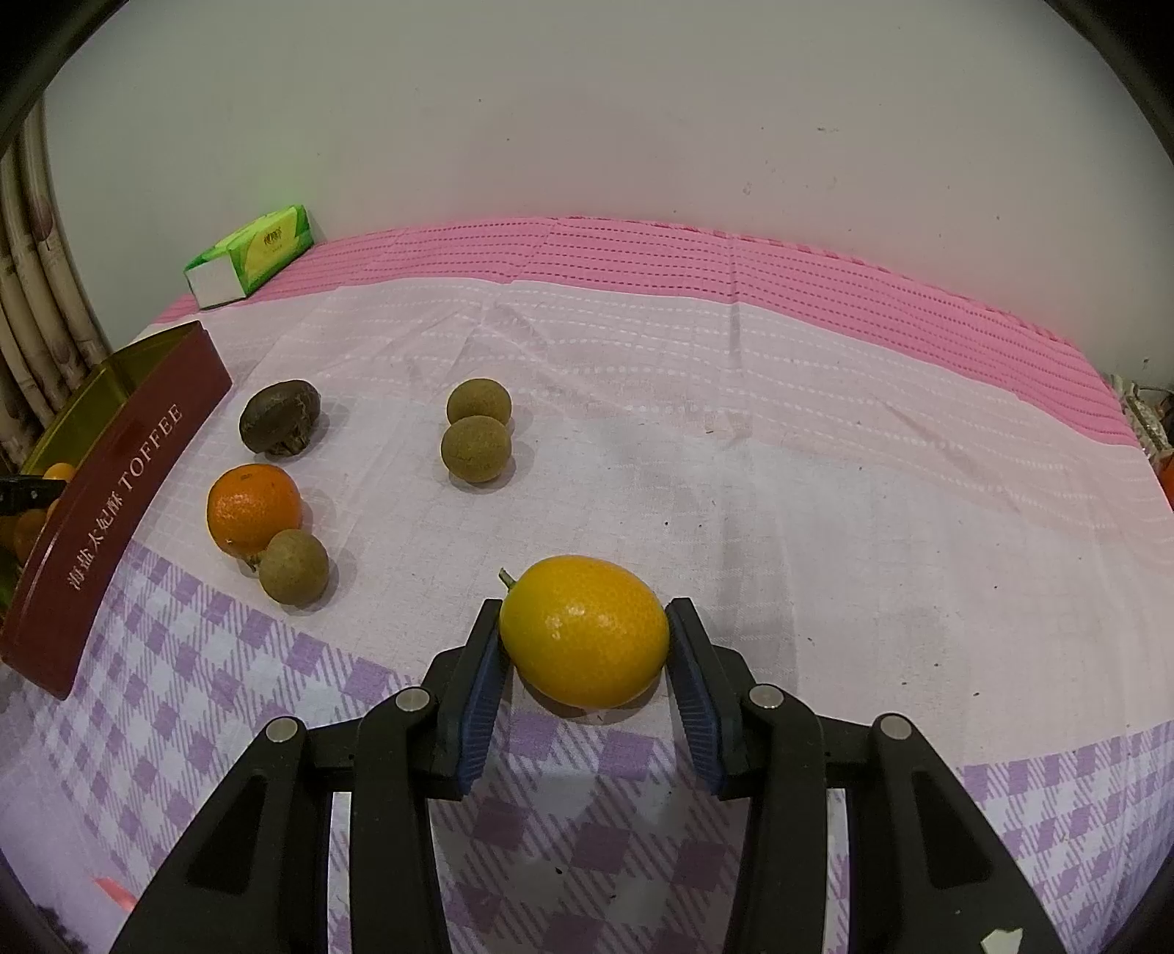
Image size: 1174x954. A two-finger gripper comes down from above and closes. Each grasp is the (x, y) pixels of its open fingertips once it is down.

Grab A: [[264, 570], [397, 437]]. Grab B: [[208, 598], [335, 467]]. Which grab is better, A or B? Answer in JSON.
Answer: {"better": "B", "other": "finger_hits_object"}

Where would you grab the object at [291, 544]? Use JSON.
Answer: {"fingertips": [[235, 602], [332, 481]]}

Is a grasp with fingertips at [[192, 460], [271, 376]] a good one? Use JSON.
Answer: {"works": false, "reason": "misses"}

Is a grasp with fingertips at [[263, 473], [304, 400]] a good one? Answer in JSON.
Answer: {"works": true}

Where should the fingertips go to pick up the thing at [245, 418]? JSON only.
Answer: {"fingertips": [[236, 459], [345, 410]]}

